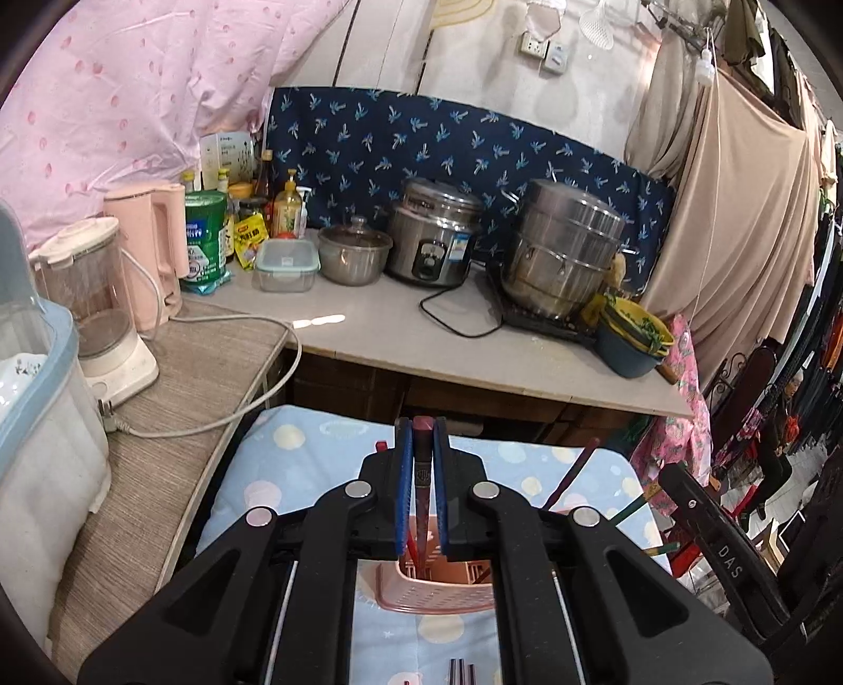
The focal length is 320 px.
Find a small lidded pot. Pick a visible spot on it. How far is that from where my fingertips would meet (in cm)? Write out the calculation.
Where the fingertips would meet: at (422, 426), depth ≈ 13.1 cm
Small lidded pot: at (354, 253), depth ≈ 71.7 cm
Forward = object depth − fingertip depth = 71.7 − 13.1 = 58.6 cm
Right of the fingertips ≈ -15.6 cm
Down from the fingertips ≈ -23.7 cm
Distance = √(forward² + right² + down²) = √(58.6² + (-15.6)² + (-23.7)²) = 65.1 cm
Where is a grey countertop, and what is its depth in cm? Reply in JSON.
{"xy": [369, 338], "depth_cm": 61.3}
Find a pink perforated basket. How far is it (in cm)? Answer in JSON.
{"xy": [438, 593], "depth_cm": 20.8}
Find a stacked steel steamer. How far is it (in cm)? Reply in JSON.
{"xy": [561, 248], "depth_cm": 67.5}
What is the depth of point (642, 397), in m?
0.68
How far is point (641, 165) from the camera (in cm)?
87.1
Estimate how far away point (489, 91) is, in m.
0.84
